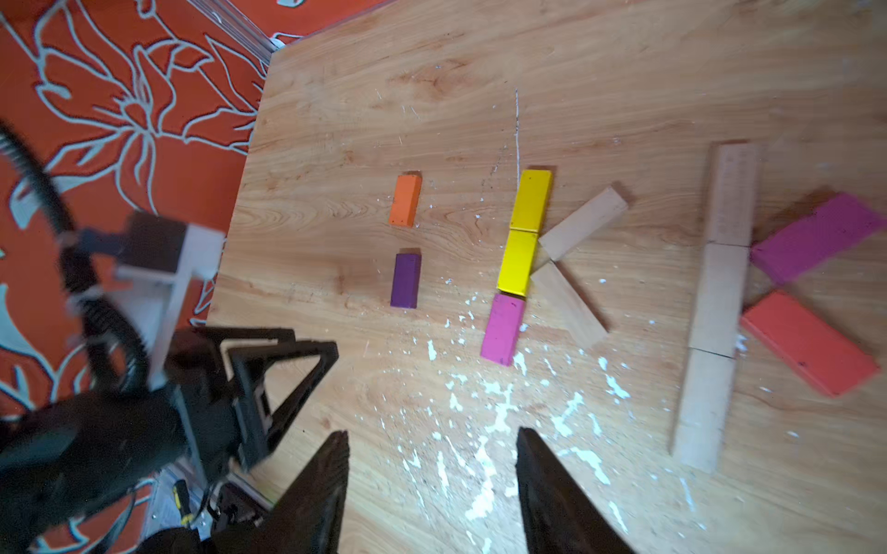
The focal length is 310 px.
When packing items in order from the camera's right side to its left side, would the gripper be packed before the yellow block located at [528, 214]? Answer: no
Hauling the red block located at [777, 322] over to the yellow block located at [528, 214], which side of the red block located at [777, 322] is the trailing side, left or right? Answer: right
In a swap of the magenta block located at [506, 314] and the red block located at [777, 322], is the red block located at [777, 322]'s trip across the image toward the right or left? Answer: left
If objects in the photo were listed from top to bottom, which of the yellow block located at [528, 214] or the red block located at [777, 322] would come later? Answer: the red block
